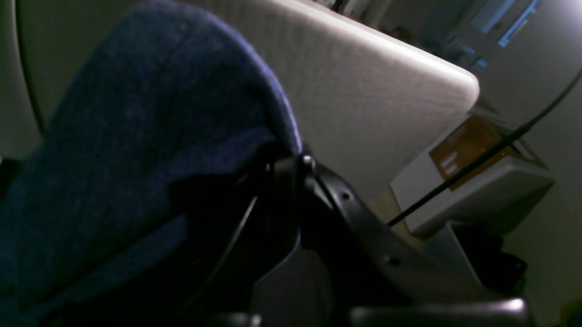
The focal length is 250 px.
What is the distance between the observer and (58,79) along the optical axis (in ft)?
1.253

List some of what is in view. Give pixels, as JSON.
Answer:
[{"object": "t-shirt", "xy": [137, 150]}]

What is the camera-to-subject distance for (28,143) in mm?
452

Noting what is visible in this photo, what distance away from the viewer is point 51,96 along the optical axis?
397 millimetres
